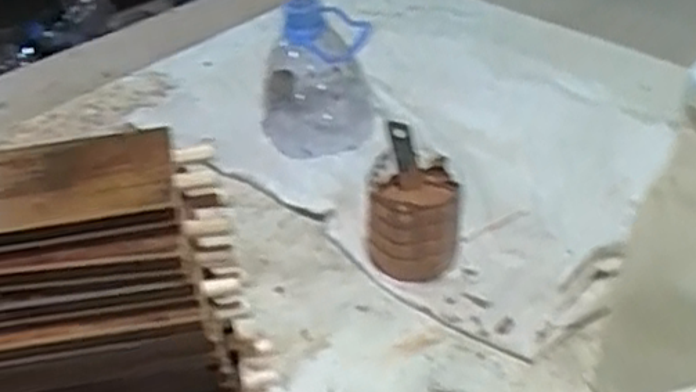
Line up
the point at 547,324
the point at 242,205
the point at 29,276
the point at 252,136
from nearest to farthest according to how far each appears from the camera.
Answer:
the point at 29,276
the point at 547,324
the point at 242,205
the point at 252,136

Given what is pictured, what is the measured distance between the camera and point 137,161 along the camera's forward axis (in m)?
0.387

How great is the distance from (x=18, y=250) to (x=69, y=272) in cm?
2.3

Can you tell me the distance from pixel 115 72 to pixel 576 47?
1.583ft

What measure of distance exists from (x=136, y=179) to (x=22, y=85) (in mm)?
625

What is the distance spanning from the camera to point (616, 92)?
760 mm

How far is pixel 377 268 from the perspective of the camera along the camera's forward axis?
0.644 m

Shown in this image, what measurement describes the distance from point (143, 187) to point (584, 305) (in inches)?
13.20

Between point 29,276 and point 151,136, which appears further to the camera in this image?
point 151,136

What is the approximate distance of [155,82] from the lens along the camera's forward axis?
917mm

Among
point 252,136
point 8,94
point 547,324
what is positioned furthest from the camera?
point 8,94

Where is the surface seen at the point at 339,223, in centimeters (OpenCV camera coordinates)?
(-0.6, 2.1, 68.5)

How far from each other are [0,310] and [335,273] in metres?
0.320

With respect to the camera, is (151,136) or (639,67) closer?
(151,136)

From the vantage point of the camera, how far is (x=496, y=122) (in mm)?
763

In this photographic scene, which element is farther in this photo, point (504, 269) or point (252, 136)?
point (252, 136)

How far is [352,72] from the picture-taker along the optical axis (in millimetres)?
795

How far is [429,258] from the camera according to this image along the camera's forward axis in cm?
61.8

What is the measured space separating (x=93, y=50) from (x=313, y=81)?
13.05 inches

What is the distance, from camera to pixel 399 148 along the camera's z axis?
63.4 centimetres

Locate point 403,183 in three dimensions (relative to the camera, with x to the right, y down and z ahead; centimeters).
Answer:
(4.0, -0.9, 64.2)

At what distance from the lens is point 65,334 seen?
37.1 cm

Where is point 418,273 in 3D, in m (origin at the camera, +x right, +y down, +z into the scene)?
(0.051, 0.056, 0.635)
